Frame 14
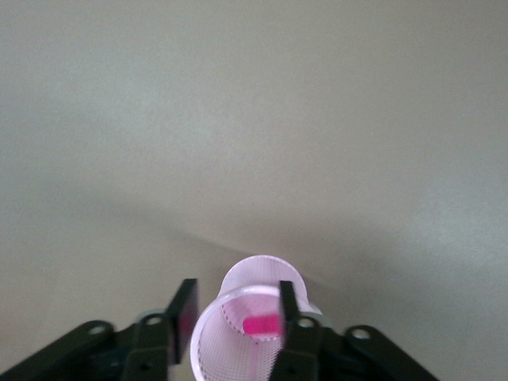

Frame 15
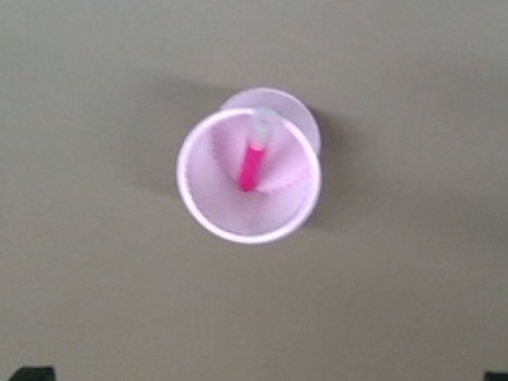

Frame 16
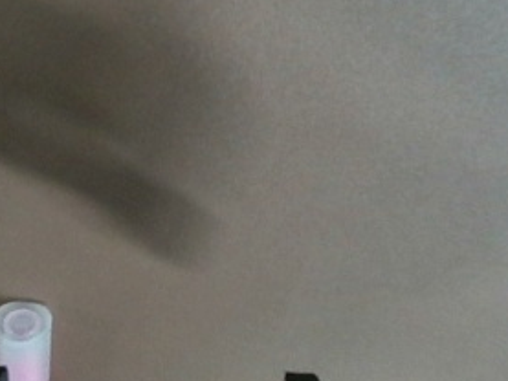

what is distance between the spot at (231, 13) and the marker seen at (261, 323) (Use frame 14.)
28.0 centimeters
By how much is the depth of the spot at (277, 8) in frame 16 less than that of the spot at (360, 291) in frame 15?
43.6 centimeters
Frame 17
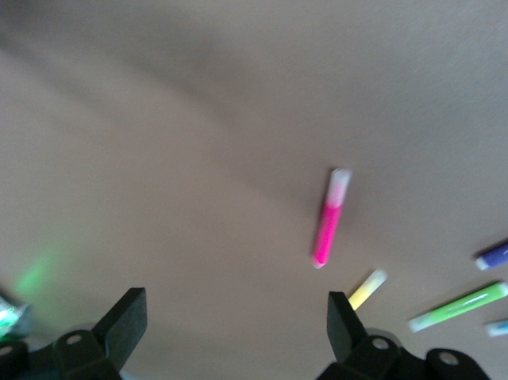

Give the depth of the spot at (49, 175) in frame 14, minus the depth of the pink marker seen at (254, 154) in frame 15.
-19.0 centimeters
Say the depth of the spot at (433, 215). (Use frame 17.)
30.5 centimeters
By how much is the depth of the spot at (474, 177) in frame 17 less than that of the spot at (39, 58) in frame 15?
28.0 centimeters
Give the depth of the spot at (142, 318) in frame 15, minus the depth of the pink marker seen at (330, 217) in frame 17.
29.8 centimeters
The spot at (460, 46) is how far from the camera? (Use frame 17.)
20.7 centimeters
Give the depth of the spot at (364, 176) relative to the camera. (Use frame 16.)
17.5 centimeters
